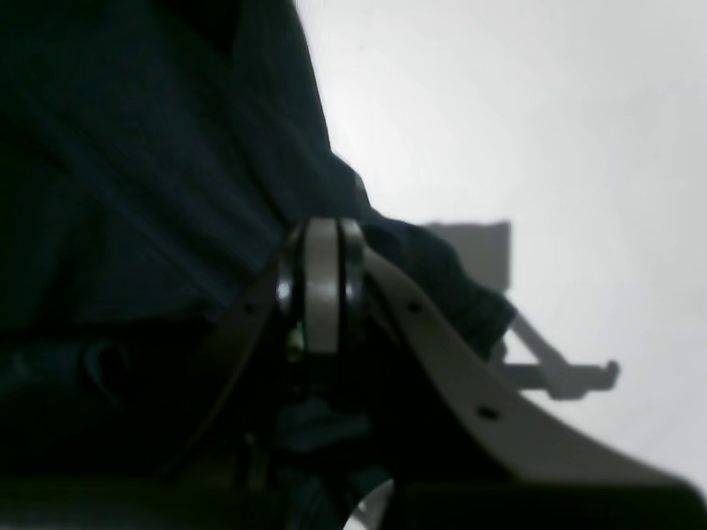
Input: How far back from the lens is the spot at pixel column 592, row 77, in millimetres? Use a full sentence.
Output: Seen from the camera, the spot at pixel column 592, row 77 lies at a depth of 175 mm.
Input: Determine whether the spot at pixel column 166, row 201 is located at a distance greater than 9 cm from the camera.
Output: yes
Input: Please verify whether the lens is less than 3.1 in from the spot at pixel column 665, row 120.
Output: no
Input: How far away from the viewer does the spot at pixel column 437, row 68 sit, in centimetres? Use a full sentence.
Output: In camera coordinates, the spot at pixel column 437, row 68 has a depth of 17.5 cm.
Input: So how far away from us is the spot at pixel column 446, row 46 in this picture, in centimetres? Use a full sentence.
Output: Along the camera's viewing axis, the spot at pixel column 446, row 46 is 17.3 cm out.
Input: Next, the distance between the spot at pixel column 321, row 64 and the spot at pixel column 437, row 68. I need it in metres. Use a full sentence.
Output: A straight line from the spot at pixel column 321, row 64 to the spot at pixel column 437, row 68 would be 0.050 m long.
